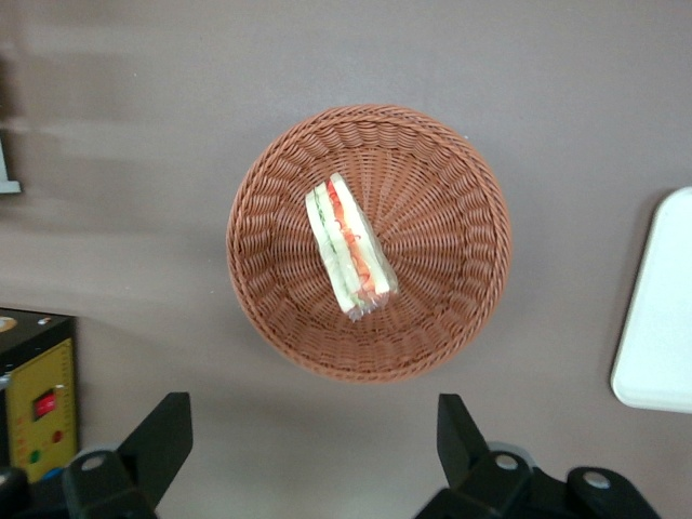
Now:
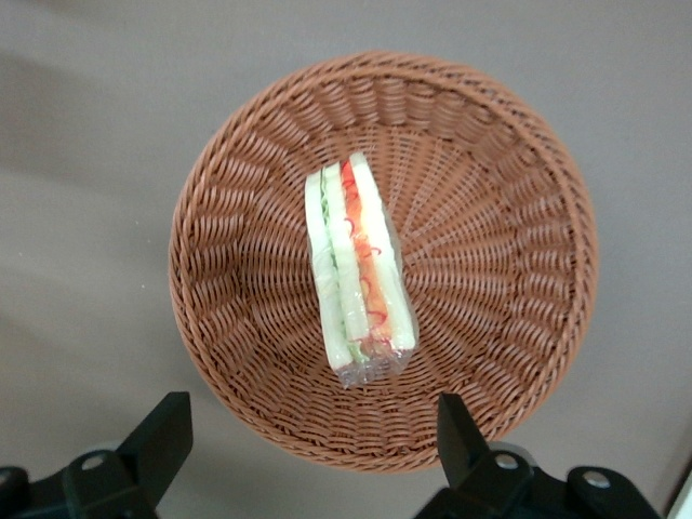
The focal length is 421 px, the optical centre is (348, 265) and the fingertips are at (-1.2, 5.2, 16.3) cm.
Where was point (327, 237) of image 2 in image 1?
[326, 234]
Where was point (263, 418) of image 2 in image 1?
[312, 360]
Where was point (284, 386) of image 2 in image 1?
[321, 338]
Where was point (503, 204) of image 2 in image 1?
[442, 184]
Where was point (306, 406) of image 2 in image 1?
[339, 348]
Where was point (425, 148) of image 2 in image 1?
[380, 158]
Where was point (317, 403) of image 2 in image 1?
[346, 345]
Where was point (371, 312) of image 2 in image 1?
[360, 275]
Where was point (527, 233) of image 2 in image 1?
[462, 200]
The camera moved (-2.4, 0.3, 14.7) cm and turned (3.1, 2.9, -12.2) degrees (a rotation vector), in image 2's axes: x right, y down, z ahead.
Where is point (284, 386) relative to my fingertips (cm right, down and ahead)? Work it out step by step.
In image 1: (321, 338)
Lens distortion: small
With the camera's turn undone = (321, 338) rotated by (-3.1, -2.9, 12.2) degrees = (282, 352)
Parallax in y = 352 − 386 = -34 px
Pixels from centre = 352 − 265 = 87 px
Depth = (focal length × move down − pixels from centre × move ahead) ÷ parallax = (421 × 0.3 − 87 × 14.7) ÷ (-34) = (126.3 − 1278.9) ÷ (-34) = -1152.6 ÷ (-34) = 33.9 cm
Right of the camera = (x − centre x) × depth ÷ focal length = (284 − 348) × 33.9 ÷ 421 = -5.2 cm
Down from the camera = (y − centre y) × depth ÷ focal length = (386 − 265) × 33.9 ÷ 421 = 9.7 cm
From the fingertips = (right, down, depth) − fingertips = (-5.2, 9.7, 33.9) − (-1.2, 5.2, 16.3) = (-4.0, 4.5, 17.6) cm
Would closing now pinch that exact spot? no
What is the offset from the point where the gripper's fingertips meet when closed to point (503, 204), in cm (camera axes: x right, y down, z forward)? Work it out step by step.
In image 1: (442, 184)
Lens distortion: small
With the camera's turn undone = (442, 184) rotated by (-3.1, -2.9, 12.2) degrees = (432, 227)
Parallax in x = 432 − 503 = -71 px
Pixels from centre = 432 − 348 = 84 px
Depth = (focal length × move right − pixels from centre × move ahead) ÷ parallax = (421 × (-2.4) − 84 × 14.7) ÷ (-71) = (-1010.4 − 1234.8) ÷ (-71) = -2245.2 ÷ (-71) = 31.6 cm
Right of the camera = (x − centre x) × depth ÷ focal length = (503 − 348) × 31.6 ÷ 421 = 11.6 cm
Down from the camera = (y − centre y) × depth ÷ focal length = (204 − 265) × 31.6 ÷ 421 = -4.6 cm
From the fingertips = (right, down, depth) − fingertips = (11.6, -4.6, 31.6) − (-1.2, 5.2, 16.3) = (12.8, -9.8, 15.3) cm
Would closing now pinch that exact spot? no
